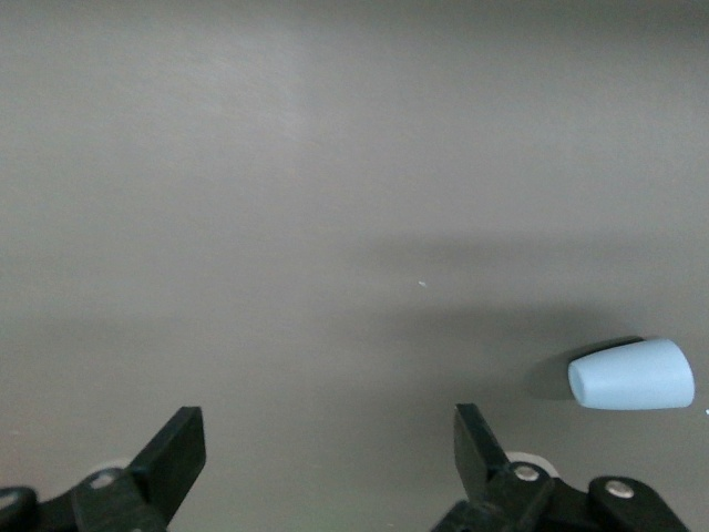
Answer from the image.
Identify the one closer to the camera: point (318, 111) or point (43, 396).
point (318, 111)
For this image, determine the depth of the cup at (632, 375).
47.4 cm
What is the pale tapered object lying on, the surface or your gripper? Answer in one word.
Surface
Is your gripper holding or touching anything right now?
No, your gripper is open and isn't holding or touching anything.
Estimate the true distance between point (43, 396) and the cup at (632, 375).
70.6 cm
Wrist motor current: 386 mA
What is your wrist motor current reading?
Your wrist motor current reads 386 mA.
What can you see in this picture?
A light blue, cup-shaped object lies on its side on a plain grey surface, with two black gripper fingers at the bottom edge of the view.
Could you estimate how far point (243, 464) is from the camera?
56.2 cm
